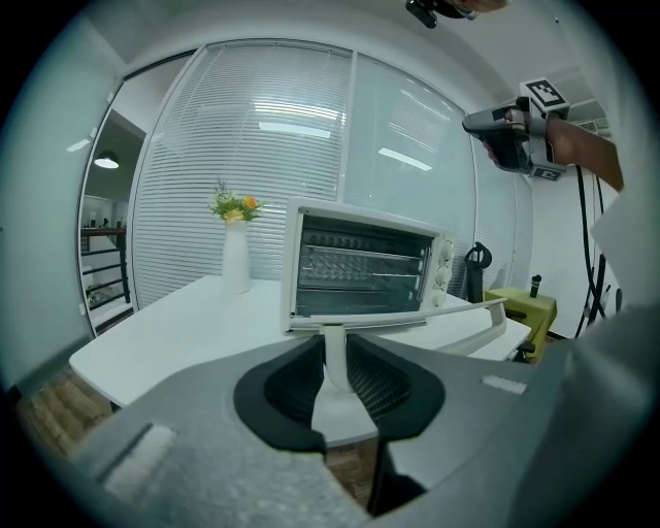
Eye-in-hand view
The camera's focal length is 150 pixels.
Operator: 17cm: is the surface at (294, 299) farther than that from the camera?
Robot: Yes
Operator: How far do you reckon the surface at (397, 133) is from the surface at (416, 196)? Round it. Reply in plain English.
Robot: Somewhere around 38cm.
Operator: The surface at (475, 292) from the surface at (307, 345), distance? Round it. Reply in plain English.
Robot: Somewhere around 116cm.
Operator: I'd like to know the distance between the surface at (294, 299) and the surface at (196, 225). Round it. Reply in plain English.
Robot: I get 65cm.
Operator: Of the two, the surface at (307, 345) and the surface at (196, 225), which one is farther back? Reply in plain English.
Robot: I think the surface at (196, 225).
